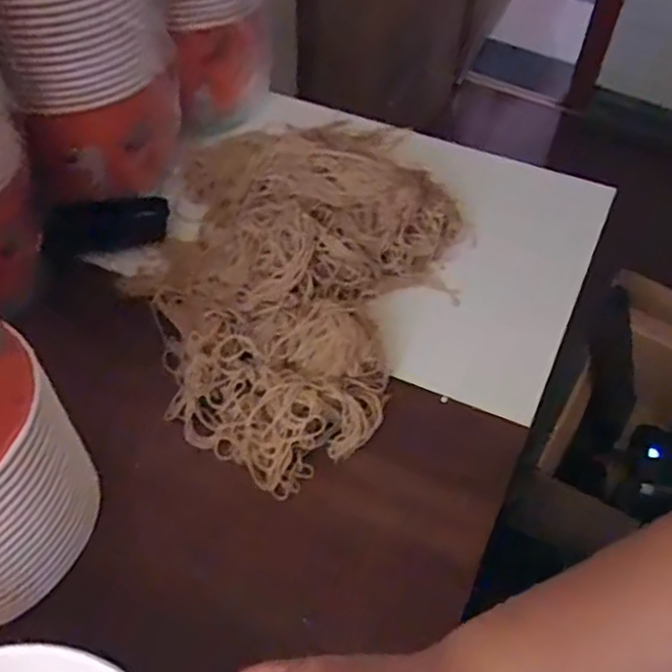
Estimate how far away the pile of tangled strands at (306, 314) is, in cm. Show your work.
Endpoints: (384, 128), (214, 455)
Physical span ≈ 31.2 cm
Span in the image = √((384 − 214)² + (455 − 128)²) = 369 px
Focal length ≈ 710 px
Distance = focal length × physical span / span in the image = 710 × 31.2 / 369 = 60.0 cm
